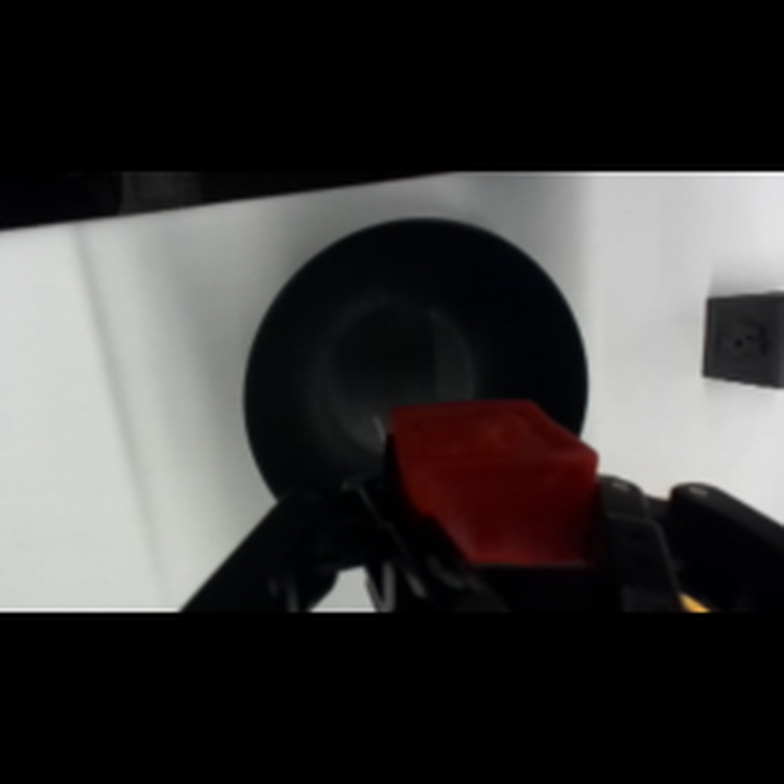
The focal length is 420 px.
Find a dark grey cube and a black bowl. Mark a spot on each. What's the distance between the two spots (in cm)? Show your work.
Dark grey cube: pixel (747, 337), depth ~ 27.2 cm
Black bowl: pixel (351, 358), depth ~ 26.3 cm
Gap across the image ~ 25.4 cm
Depth gap = 27.2 - 26.3 = 0.9 cm
Distance = sqrt(gap across the image**2 + depth gap**2) = sqrt(25.4**2 + 0.9**2) = 25.4 cm
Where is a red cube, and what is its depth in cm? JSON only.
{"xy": [495, 481], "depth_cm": 10.6}
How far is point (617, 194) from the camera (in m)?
0.273
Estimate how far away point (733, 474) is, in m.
0.322
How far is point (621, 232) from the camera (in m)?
0.278
